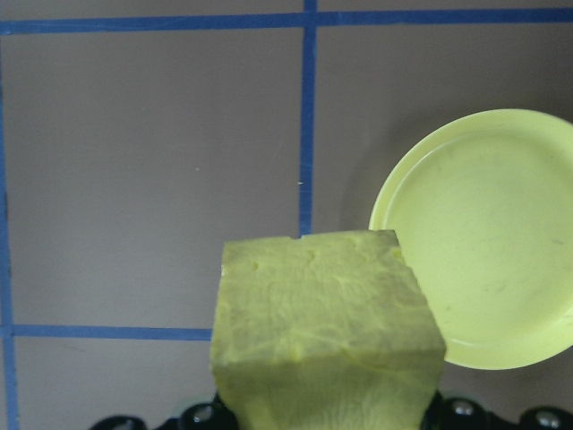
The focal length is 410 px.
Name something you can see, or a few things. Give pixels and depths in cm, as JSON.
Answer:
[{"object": "plate", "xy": [488, 243], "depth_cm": 30.9}, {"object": "block", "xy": [326, 326], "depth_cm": 10.9}]

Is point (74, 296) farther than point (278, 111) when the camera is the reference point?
Yes

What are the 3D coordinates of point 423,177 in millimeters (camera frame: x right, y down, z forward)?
(98, -27, 304)

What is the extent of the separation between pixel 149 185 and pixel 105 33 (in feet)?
0.387

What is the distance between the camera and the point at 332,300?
4.63 inches

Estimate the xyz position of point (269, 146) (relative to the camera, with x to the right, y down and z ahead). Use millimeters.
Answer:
(-15, -51, 312)

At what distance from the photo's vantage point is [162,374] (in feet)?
1.106

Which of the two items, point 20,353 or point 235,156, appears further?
point 20,353

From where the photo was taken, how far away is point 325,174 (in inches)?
12.30

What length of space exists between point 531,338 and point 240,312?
0.926ft

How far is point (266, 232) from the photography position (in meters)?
0.320

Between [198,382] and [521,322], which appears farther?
[198,382]

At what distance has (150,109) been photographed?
314mm

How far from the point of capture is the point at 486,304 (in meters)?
0.313

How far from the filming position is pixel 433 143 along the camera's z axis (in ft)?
0.972

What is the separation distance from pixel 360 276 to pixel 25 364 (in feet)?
1.117

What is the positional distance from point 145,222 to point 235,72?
5.29 inches

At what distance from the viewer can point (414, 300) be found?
11.7 centimetres
